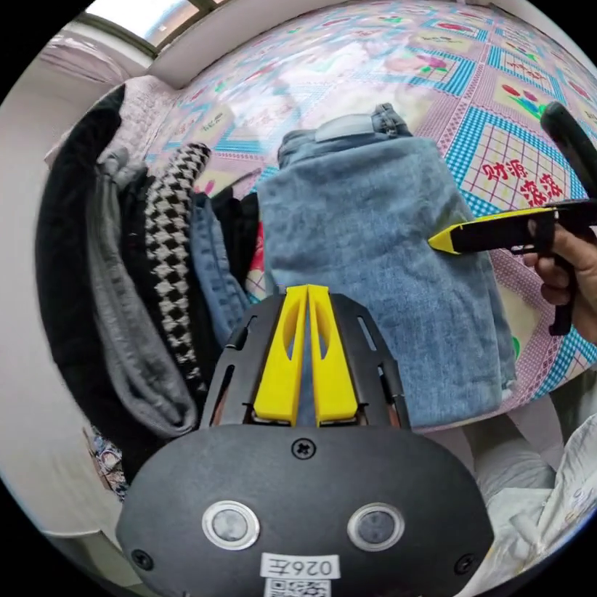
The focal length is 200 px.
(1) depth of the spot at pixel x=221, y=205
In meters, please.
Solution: 0.309 m from the camera.
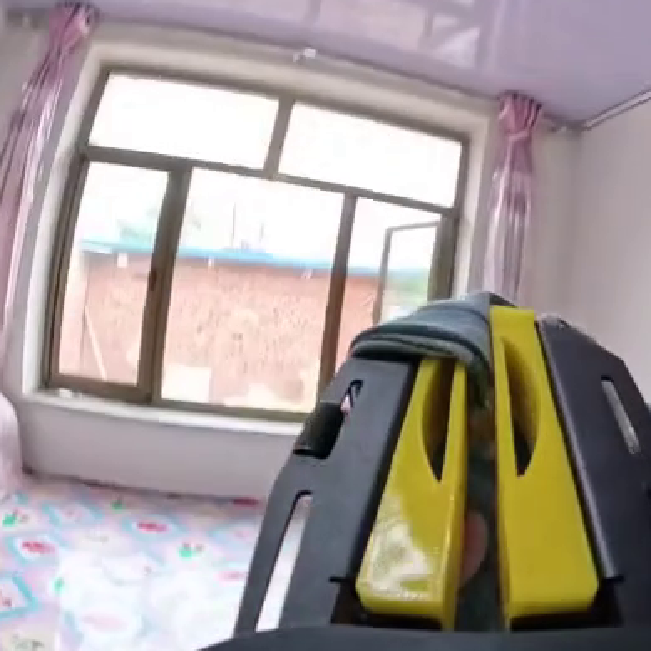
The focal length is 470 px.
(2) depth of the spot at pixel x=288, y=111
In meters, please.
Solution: 2.760 m from the camera.
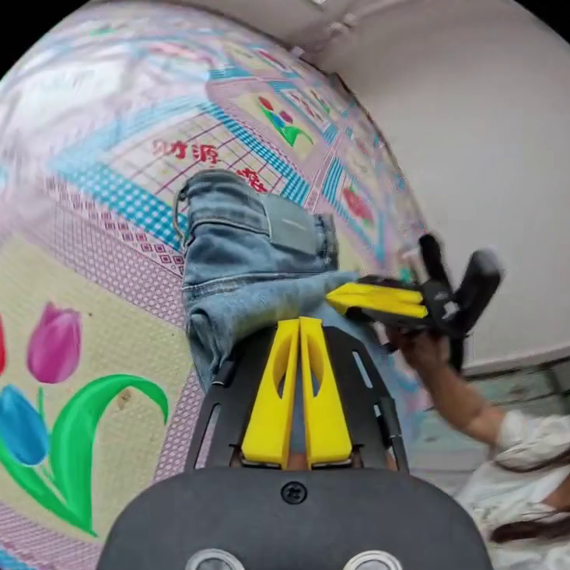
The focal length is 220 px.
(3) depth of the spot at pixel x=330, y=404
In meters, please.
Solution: 0.070 m from the camera.
